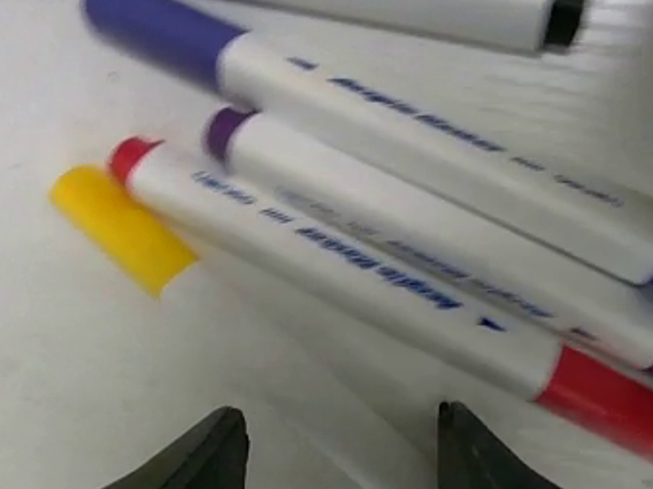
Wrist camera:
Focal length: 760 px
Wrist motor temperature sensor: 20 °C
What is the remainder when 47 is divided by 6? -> The remainder is 5.
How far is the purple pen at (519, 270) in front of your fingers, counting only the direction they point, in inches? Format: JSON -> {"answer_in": 0.5}
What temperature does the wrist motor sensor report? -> 20 °C
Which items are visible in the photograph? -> The photograph shows five white-bodied markers with differently coloured ends, a pale surface, and two dark gripper fingers.
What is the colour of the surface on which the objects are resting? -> White
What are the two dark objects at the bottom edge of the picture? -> The gripper's fingers
